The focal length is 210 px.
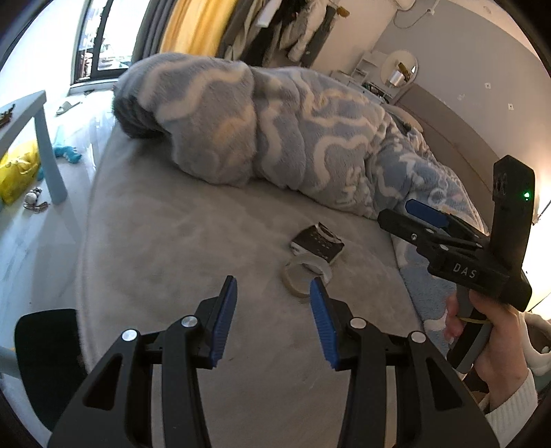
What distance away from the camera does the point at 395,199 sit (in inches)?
14.74

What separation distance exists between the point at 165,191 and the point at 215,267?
11.3 centimetres

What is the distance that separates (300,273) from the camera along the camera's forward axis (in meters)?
0.236

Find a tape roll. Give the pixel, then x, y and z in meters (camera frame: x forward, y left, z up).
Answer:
(300,276), at (0.232, -0.030, -0.053)

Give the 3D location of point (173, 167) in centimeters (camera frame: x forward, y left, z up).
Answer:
(25.5, 13.5, 8.3)

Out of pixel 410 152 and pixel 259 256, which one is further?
pixel 410 152

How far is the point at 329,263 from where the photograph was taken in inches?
9.55

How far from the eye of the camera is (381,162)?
389mm

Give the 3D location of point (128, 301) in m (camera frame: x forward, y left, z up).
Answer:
(0.137, 0.120, -0.060)

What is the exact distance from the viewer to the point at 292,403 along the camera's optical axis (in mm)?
133

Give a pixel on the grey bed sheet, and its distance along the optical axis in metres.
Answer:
[172,248], 0.185 metres

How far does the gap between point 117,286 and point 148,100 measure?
0.175 m

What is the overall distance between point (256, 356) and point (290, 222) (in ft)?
0.614

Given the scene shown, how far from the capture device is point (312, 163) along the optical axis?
0.280 meters

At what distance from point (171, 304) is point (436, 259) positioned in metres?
0.198

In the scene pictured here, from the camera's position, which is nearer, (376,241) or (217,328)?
(217,328)

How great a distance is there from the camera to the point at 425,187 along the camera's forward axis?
310 mm

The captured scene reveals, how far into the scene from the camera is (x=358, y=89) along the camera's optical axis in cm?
169.1

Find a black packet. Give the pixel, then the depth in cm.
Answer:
[318,244], 26.1 cm

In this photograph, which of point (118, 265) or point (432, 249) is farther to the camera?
point (118, 265)
